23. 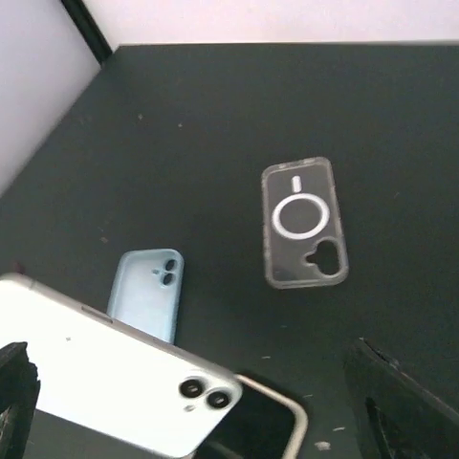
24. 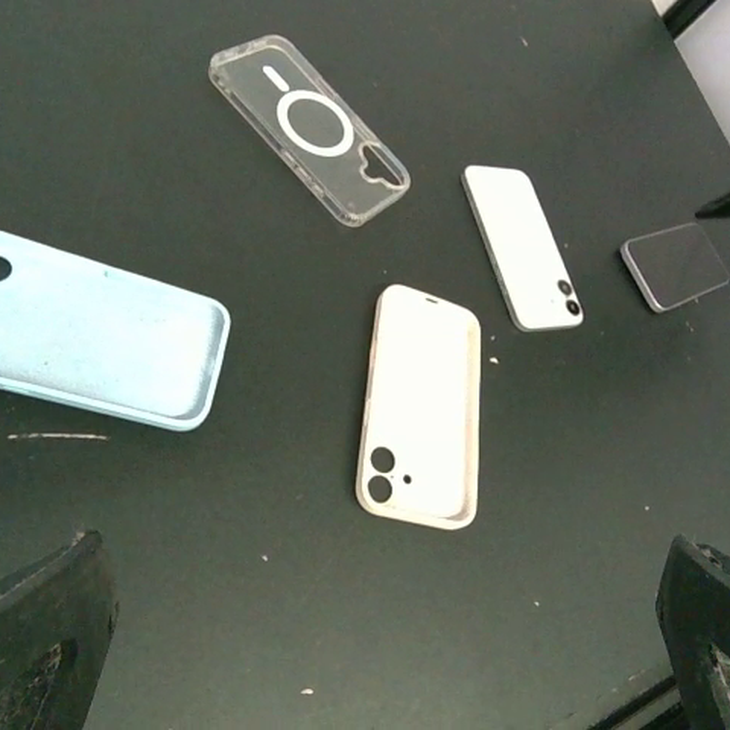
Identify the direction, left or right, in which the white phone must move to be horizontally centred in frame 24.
left
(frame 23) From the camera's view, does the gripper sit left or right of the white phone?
right
